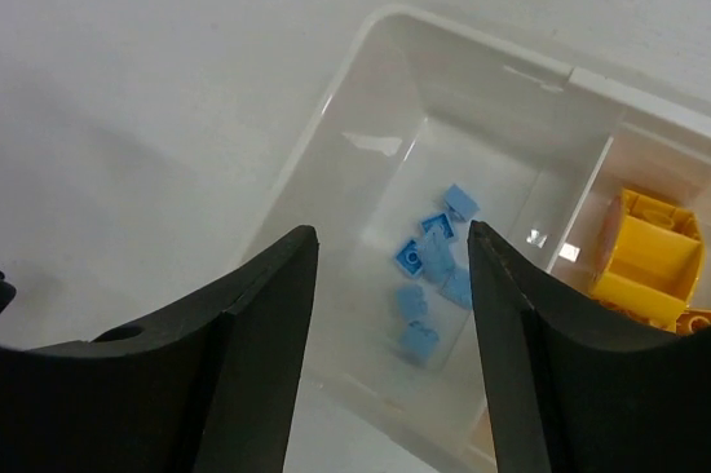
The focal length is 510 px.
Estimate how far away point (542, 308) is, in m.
0.09
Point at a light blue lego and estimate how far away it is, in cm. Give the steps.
Position in the image: (411, 301)
Endpoints: (407, 286), (417, 320)
Apparent size = √((417 - 407)² + (320 - 286)²) = 35 px
True size ≈ 1.8 cm
Depth = focal length · true size / apparent size = 510 · 1.8 / 35 = 26.2 cm
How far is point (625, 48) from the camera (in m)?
0.27
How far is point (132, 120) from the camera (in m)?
0.32
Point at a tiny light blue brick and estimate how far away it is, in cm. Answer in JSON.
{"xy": [463, 207], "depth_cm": 26.1}
